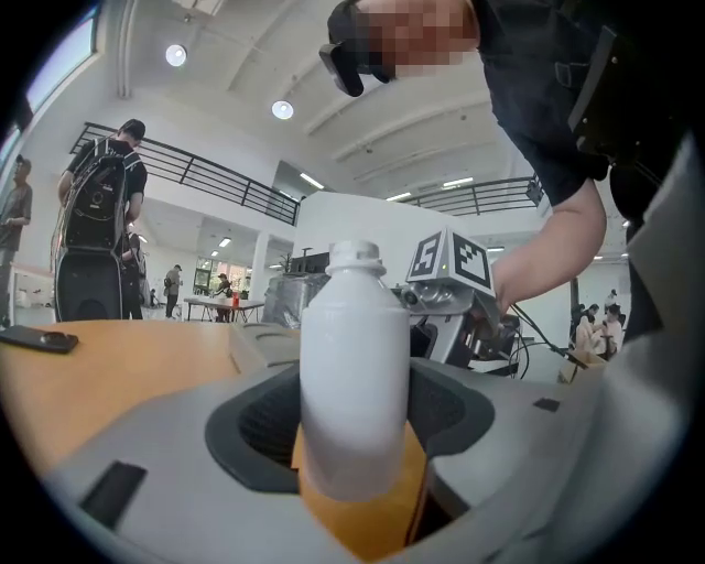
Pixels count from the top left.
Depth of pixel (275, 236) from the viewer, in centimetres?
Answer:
480.2
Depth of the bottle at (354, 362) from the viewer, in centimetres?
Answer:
6.7
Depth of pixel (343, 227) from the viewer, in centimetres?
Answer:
392.0
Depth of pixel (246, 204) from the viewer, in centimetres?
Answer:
420.4
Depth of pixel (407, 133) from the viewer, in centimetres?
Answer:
483.2
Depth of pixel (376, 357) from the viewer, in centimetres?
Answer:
6.8
